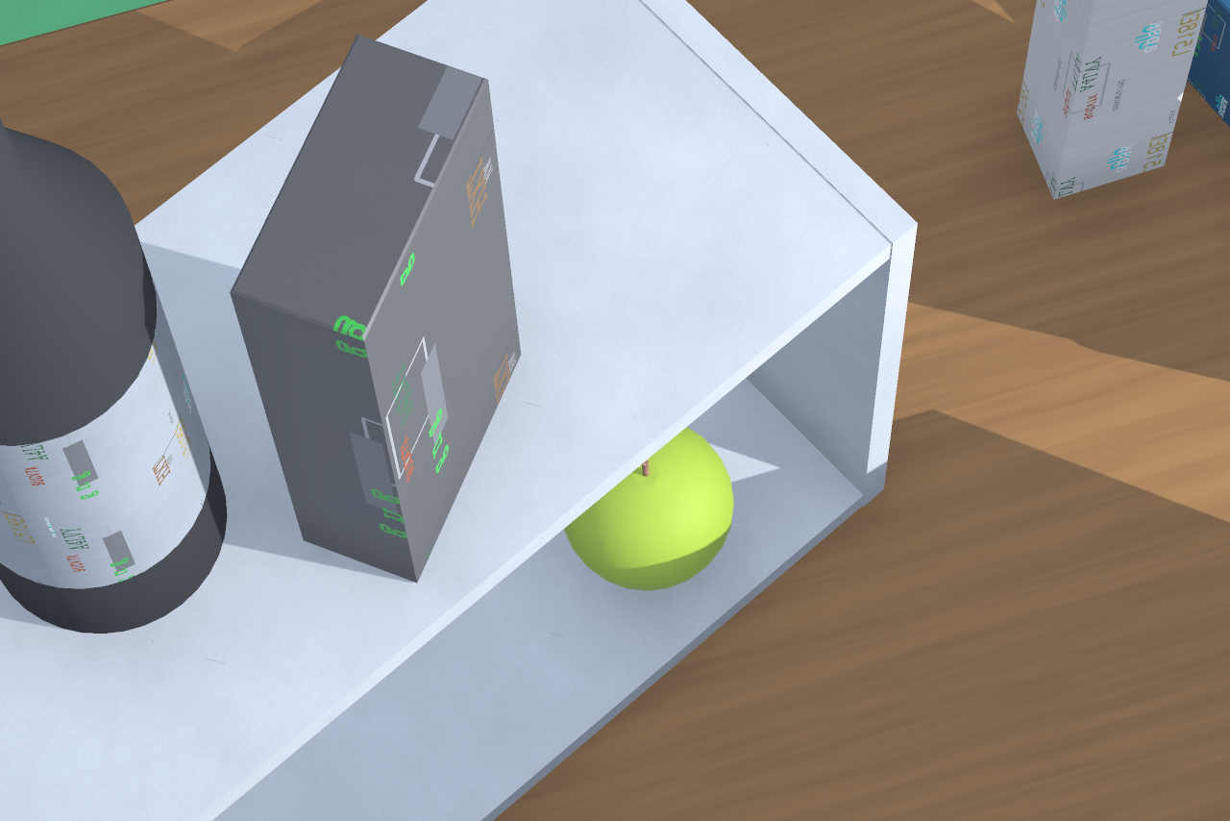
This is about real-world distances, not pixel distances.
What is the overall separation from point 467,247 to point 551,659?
342 mm

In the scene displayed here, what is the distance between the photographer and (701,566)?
4.160 ft

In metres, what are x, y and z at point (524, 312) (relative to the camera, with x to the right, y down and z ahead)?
(-0.029, -0.032, 1.103)

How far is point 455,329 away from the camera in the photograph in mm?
996

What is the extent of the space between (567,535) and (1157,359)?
9.82 inches

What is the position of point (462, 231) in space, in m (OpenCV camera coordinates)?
(-0.043, -0.051, 0.962)

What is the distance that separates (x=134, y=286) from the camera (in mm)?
905

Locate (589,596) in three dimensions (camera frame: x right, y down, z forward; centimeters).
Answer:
(-1.0, 7.1, 129.6)

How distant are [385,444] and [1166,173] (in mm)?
511

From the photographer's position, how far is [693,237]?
111.2cm

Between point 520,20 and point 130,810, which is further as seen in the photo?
point 520,20

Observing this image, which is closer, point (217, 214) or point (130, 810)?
point (130, 810)

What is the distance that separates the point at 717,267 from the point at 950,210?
28.3 cm

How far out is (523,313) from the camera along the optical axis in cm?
110.3

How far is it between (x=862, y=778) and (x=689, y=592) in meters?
0.096

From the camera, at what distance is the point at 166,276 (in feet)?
3.645

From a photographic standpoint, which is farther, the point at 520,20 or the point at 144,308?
the point at 520,20

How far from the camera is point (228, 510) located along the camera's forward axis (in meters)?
1.078

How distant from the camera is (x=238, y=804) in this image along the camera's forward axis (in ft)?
4.155

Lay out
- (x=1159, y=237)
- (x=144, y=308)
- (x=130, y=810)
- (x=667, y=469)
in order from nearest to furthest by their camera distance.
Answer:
1. (x=144, y=308)
2. (x=130, y=810)
3. (x=667, y=469)
4. (x=1159, y=237)

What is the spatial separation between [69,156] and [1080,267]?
1.845 ft

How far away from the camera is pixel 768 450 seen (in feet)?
4.324

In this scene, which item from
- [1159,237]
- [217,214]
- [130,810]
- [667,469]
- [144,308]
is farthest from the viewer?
[1159,237]
